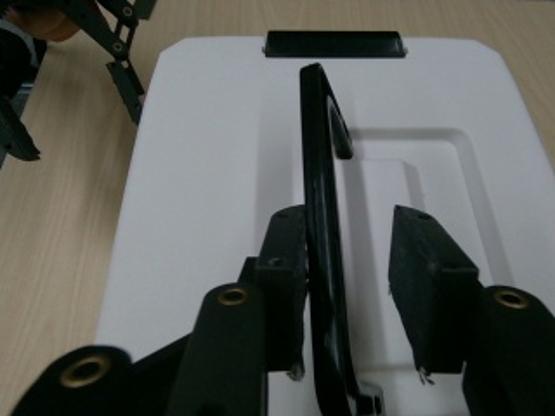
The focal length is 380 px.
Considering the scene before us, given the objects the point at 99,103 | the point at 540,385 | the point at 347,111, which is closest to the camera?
the point at 540,385

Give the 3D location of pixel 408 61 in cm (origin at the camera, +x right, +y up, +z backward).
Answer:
(6.6, 7.3, -18.2)

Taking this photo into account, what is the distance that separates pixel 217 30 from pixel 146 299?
1.185 feet

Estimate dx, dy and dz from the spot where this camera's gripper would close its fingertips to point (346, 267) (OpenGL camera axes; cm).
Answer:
(0.5, -1.4, -1.8)

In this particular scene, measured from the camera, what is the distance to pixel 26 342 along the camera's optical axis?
266 mm

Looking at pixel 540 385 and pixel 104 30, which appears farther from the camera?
pixel 104 30

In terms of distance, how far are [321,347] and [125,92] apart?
22.6 centimetres

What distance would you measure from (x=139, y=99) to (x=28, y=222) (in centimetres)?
14.1

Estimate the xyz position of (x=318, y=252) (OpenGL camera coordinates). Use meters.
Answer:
(0.010, -0.011, -0.090)

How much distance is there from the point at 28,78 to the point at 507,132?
442 mm

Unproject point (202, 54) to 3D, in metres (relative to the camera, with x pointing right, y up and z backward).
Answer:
(-0.037, 0.076, -0.190)

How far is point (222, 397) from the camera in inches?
1.93

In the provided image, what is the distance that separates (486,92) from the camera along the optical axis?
0.560 ft

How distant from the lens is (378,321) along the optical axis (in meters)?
0.118

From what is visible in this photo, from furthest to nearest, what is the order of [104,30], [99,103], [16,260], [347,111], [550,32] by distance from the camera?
[550,32] → [99,103] → [16,260] → [104,30] → [347,111]

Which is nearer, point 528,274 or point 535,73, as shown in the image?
point 528,274

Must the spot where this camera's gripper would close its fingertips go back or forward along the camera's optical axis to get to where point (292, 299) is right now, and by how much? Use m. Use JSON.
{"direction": "back", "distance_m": 0.039}

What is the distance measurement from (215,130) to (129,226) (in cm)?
5.3

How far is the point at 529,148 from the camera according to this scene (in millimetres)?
155

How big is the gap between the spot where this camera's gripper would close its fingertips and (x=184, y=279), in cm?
5.7

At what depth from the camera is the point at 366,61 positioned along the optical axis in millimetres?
184

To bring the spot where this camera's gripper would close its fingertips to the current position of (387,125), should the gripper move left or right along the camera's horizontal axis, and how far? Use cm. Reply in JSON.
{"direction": "right", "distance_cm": 3.0}

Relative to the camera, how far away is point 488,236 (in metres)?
0.140

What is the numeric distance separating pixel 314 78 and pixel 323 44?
0.077m

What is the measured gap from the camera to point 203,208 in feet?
0.481

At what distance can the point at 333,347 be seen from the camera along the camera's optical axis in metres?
0.081

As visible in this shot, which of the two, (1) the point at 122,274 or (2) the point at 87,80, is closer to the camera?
(1) the point at 122,274
